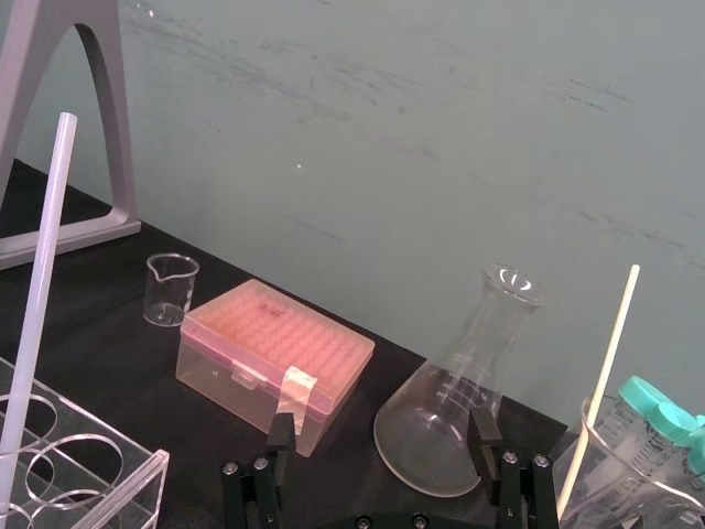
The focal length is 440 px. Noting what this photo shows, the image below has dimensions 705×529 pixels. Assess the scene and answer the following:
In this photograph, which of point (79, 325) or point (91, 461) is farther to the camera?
point (79, 325)

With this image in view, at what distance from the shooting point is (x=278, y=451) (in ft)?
0.503

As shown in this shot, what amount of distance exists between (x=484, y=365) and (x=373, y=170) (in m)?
0.436

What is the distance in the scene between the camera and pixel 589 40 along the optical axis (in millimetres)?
519

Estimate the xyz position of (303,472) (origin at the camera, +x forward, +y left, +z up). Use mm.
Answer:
(272, 34, -126)

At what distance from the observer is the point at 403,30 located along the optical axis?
580 mm

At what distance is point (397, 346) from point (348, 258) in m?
0.306

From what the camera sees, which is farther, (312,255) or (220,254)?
(220,254)

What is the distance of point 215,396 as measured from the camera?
29.5 cm

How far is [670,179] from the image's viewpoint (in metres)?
0.538

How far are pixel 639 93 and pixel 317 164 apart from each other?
43.7 centimetres

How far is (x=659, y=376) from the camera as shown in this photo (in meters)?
0.617

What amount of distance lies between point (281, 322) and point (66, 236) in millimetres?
227

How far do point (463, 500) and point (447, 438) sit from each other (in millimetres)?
41

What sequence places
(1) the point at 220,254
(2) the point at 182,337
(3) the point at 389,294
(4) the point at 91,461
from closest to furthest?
1. (4) the point at 91,461
2. (2) the point at 182,337
3. (3) the point at 389,294
4. (1) the point at 220,254

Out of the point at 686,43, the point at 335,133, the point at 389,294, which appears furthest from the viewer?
the point at 389,294

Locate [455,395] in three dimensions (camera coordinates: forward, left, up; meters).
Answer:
(0.288, -0.066, -0.082)

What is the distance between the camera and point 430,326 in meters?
0.707

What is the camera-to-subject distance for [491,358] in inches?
10.86

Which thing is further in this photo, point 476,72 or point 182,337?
point 476,72

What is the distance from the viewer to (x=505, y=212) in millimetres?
613

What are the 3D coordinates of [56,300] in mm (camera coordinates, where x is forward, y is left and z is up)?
(336, 234, -22)

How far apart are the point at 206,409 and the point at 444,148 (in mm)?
474
